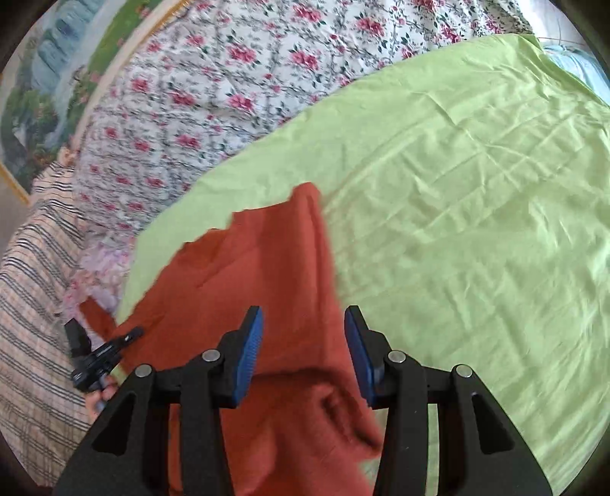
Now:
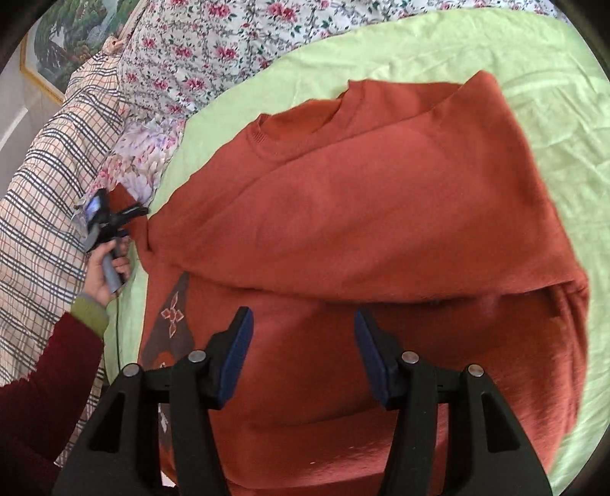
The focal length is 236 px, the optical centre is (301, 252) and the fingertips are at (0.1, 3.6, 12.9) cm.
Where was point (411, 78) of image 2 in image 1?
[279, 195]
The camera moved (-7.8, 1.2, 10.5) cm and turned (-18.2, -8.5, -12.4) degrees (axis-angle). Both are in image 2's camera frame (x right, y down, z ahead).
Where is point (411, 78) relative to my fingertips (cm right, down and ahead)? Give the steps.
Match in image 1: (279, 195)
Lens distortion: too large to triangulate
Depth ≈ 19.0 cm
Right of the camera ≈ 12.4 cm
Down from the camera ≈ -19.6 cm
Offset = (right, down, depth) - fingertips = (12.4, -19.6, 19.0) - (0.1, 3.6, 12.9) = (12.3, -23.2, 6.1) cm
Between the fingers? no
